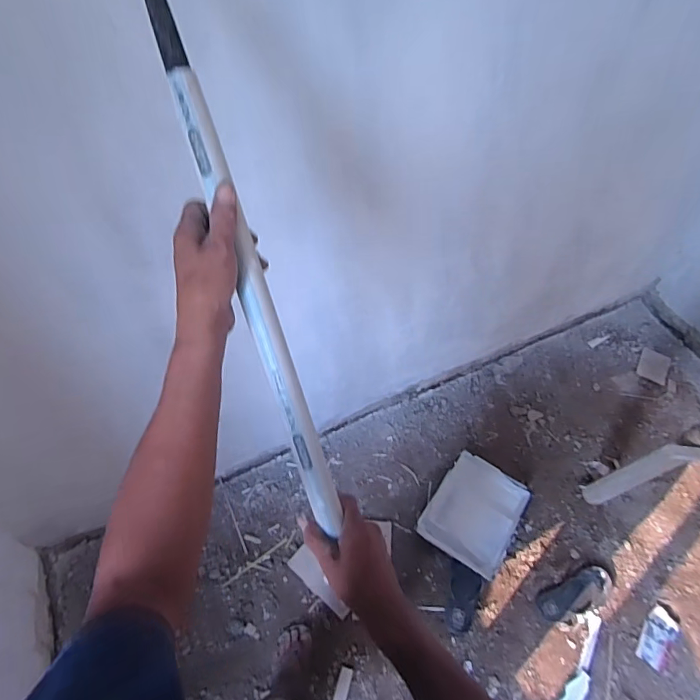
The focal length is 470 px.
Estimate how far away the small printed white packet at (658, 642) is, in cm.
140.4
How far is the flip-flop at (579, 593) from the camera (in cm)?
143.9
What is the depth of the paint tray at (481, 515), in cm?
155.0
